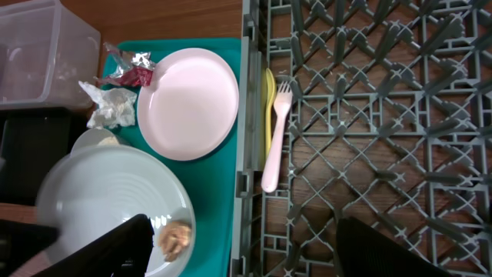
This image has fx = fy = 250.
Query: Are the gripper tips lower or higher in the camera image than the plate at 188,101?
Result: Lower
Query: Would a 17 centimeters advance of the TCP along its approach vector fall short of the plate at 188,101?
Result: Yes
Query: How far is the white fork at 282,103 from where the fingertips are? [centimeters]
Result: 26.5 centimeters
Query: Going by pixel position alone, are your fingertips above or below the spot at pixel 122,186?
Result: Below
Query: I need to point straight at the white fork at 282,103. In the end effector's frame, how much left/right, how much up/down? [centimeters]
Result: 5.1 centimeters right and 2.8 centimeters down
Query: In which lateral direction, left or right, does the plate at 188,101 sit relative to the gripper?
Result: Left
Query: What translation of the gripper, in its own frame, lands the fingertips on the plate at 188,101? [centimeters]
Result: 9.5 centimeters left, 4.8 centimeters down and 33.7 centimeters forward
